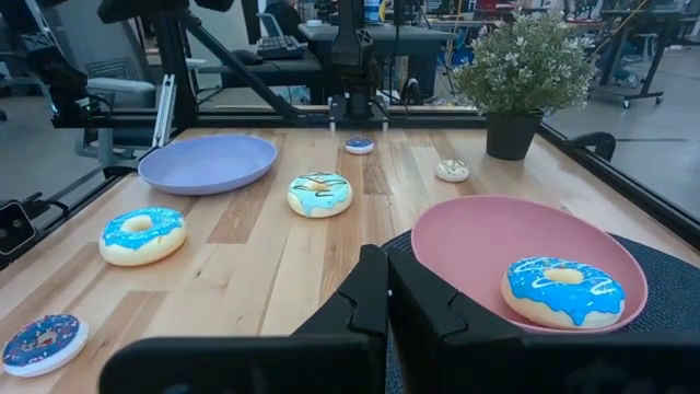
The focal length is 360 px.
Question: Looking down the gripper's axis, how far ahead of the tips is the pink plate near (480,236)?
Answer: Roughly 241 mm

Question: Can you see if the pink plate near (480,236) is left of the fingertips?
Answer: No

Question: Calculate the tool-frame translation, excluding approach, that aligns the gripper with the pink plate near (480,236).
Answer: 125 mm to the right, then 114 mm down

